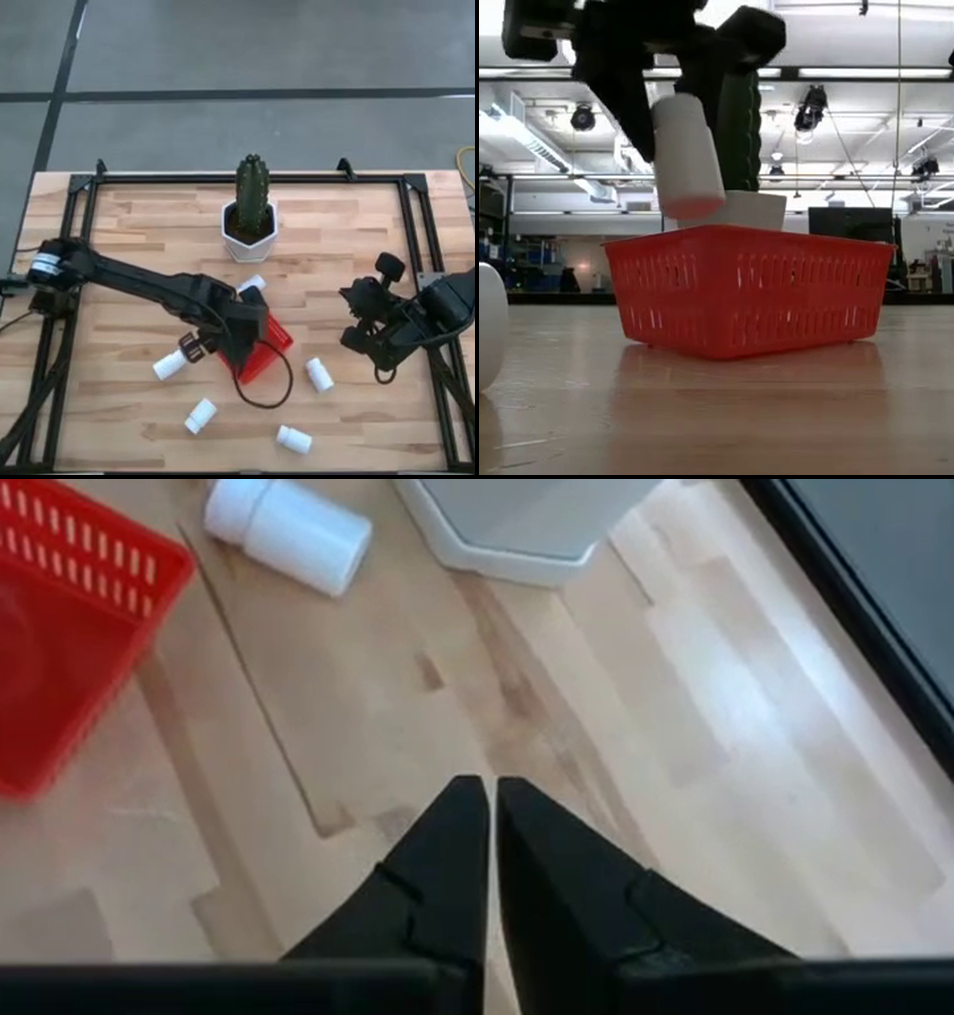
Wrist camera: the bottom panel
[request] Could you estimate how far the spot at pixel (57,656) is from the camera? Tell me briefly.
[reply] Looks like 11.8 inches.
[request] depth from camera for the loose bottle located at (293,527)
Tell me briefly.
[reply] It's roughly 12.7 inches from the lens.
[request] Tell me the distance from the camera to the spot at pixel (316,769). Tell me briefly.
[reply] Depth: 12.8 inches.
